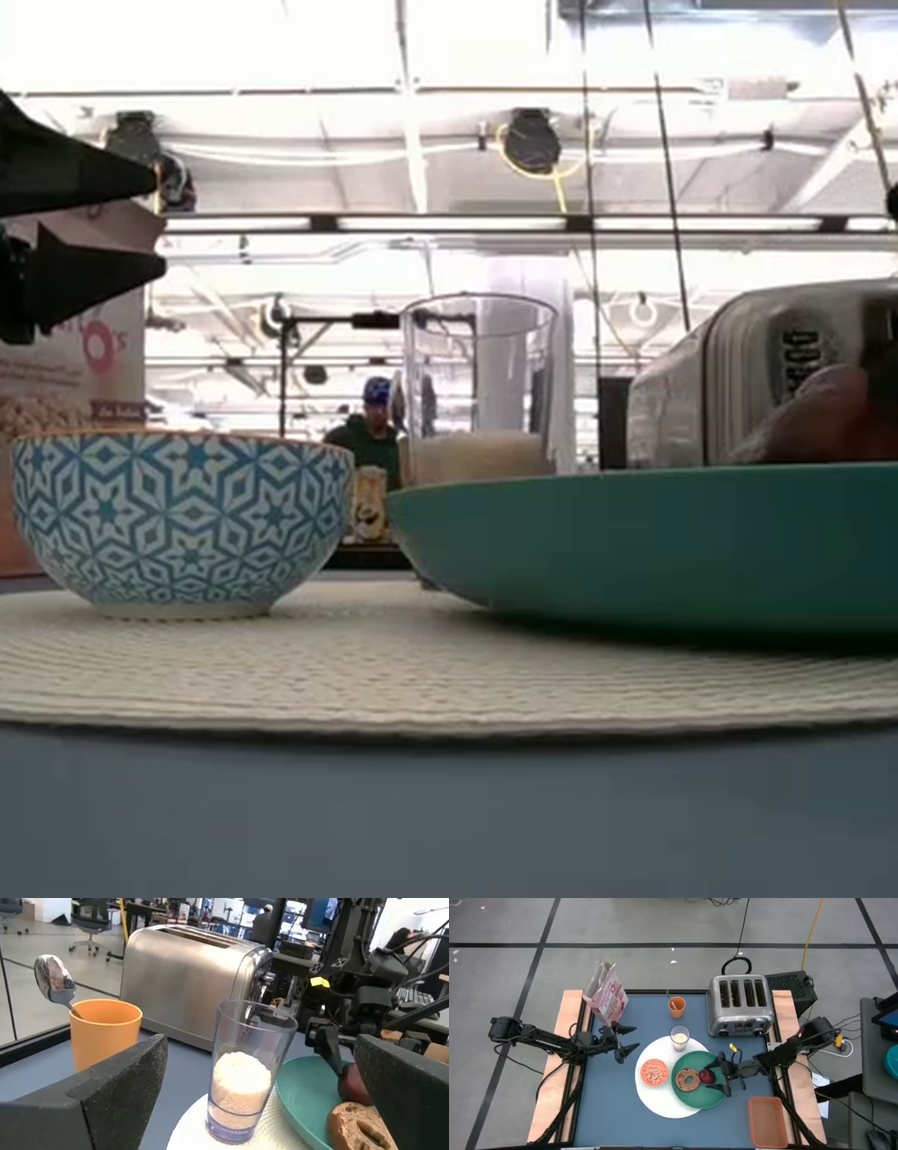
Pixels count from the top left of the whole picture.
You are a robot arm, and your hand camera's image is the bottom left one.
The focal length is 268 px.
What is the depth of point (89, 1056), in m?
0.303
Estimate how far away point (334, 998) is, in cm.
51.2
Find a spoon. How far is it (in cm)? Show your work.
Position in the image: (54, 977)
Endpoints: (39, 956), (72, 1012)
Apparent size = √((72 - 39)² + (1012 - 956)²) = 65 px
Physical size ≈ 6.7 cm
Depth = focal length × physical size / apparent size = 268 × 6.7 / 65 = 27.6 cm
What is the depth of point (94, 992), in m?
2.617
